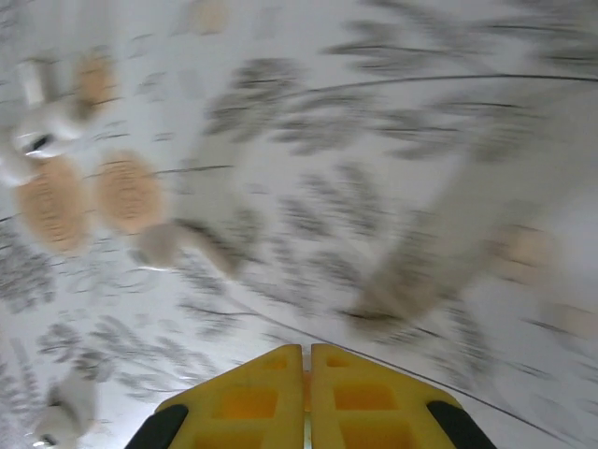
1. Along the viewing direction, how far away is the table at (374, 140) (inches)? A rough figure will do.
4 inches
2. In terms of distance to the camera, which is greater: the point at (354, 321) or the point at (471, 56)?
The point at (354, 321)
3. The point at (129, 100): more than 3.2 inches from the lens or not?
Yep
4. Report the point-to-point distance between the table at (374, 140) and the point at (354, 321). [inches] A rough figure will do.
2 inches
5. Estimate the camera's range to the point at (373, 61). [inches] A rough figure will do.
3 inches
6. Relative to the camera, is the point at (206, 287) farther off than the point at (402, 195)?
Yep
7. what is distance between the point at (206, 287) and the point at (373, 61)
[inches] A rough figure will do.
3 inches
